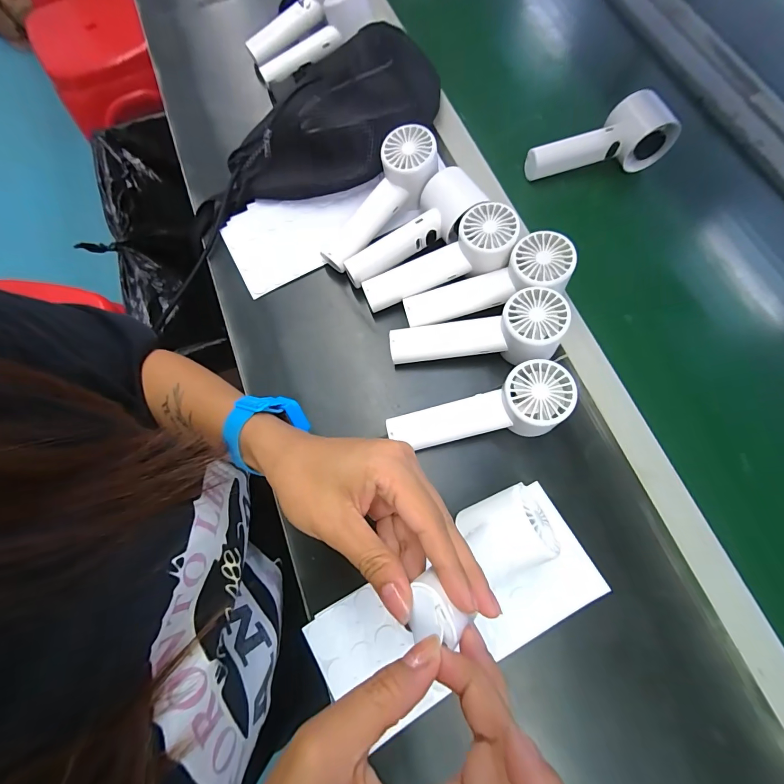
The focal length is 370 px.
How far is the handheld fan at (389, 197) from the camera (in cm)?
38.3
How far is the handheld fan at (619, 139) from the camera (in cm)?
41.0
